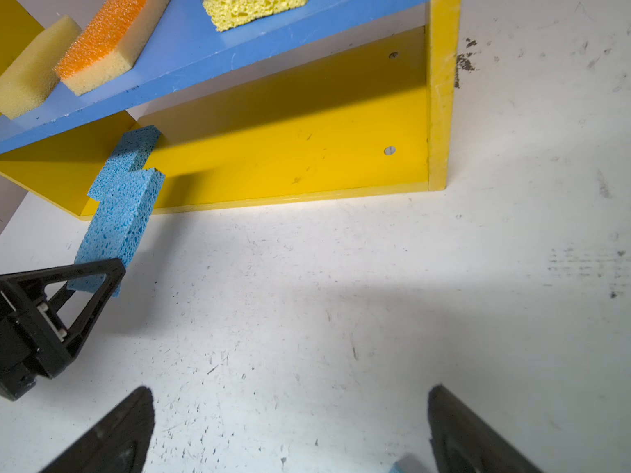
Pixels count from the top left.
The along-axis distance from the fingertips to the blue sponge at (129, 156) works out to 14.2 inches.
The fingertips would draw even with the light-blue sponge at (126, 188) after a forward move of 8.3 inches.
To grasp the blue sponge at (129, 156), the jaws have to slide left.
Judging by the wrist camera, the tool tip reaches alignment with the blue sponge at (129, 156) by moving up.
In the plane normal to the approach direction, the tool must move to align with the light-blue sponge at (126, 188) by 6.7 inches left and 0.3 inches up.
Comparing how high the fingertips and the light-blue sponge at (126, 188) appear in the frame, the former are lower.
